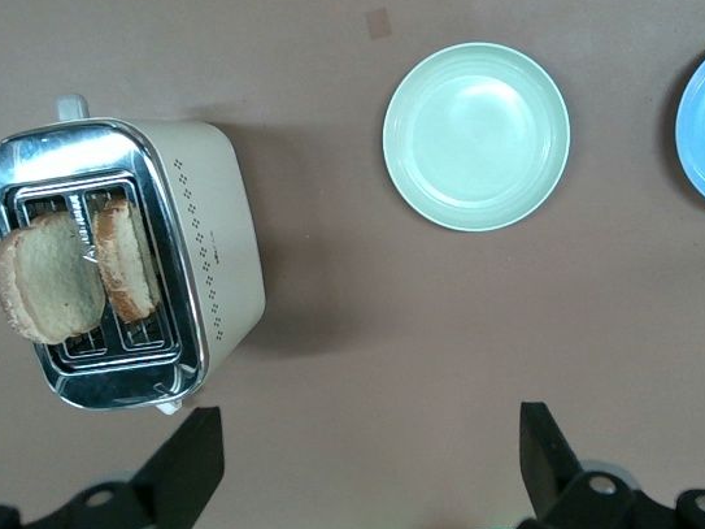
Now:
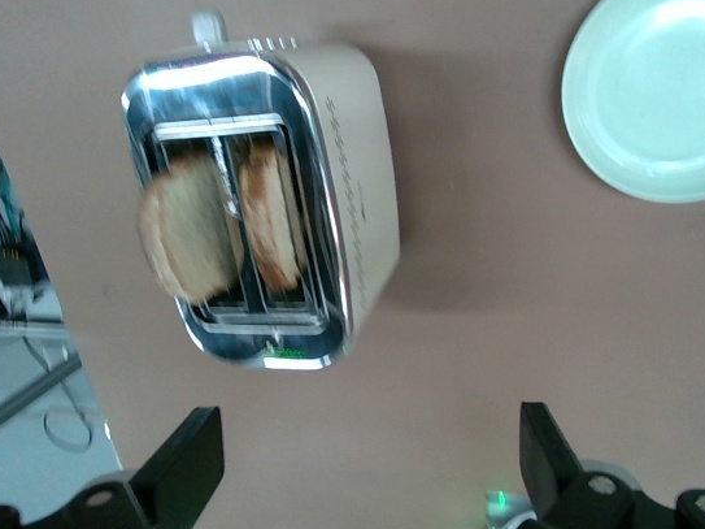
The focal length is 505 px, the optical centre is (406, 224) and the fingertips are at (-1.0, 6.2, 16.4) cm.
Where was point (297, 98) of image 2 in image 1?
[142, 154]
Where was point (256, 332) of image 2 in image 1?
[115, 368]
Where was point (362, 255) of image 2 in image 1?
[216, 291]
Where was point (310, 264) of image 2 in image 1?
[164, 301]
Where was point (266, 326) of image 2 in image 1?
[125, 362]
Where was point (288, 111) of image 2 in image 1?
[136, 165]
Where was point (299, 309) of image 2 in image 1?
[156, 345]
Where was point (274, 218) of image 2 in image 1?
[125, 256]
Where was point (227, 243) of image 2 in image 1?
[87, 290]
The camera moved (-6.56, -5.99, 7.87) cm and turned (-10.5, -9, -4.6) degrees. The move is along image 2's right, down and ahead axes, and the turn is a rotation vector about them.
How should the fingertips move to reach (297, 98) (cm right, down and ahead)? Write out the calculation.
Match in image 1: (142, 154)
Lens distortion: small
Corrected for the turn = (142, 154) rotated by (10.5, 9, 4.6) degrees = (237, 46)
Shift in x = 237 - 297 = -60 px
Pixels from centre = 237 - 406 = -169 px
Depth = (focal length × move right - pixels from centre × move ahead) / shift = (505 × (-6.56) - (-169) × 7.87) / (-60) = (-3312.8 - (-1330.03)) / (-60) = -1982.77 / (-60) = 33.0 cm
Right of the camera = (x - centre x) × depth / focal length = (297 - 406) × 33.0 / 505 = -7.1 cm
Down from the camera = (y - centre y) × depth / focal length = (98 - 224) × 33.0 / 505 = -8.2 cm
From the fingertips = (right, down, depth) - fingertips = (-7.1, -8.2, 33.0) - (-1.0, 6.2, 16.4) = (-6.1, -14.4, 16.6) cm
If I closed now, would that point be between the fingertips? no
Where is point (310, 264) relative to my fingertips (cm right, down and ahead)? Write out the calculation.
Match in image 1: (164, 301)
Lens distortion: small
Corrected for the turn = (164, 301) rotated by (10.5, 9, 4.6) degrees = (256, 191)
Shift in y = 191 - 264 = -73 px
Pixels from centre = 191 - 224 = -33 px
Depth = (focal length × move down - pixels from centre × move ahead) / shift = (505 × (-5.99) - (-33) × 7.87) / (-73) = (-3024.95 - (-259.71)) / (-73) = -2765.24 / (-73) = 37.9 cm
Right of the camera = (x - centre x) × depth / focal length = (310 - 406) × 37.9 / 505 = -7.2 cm
Down from the camera = (y - centre y) × depth / focal length = (264 - 224) × 37.9 / 505 = 3.0 cm
From the fingertips = (right, down, depth) - fingertips = (-7.2, 3.0, 37.9) - (-1.0, 6.2, 16.4) = (-6.2, -3.2, 21.5) cm
If I closed now, would that point be between the fingertips? no
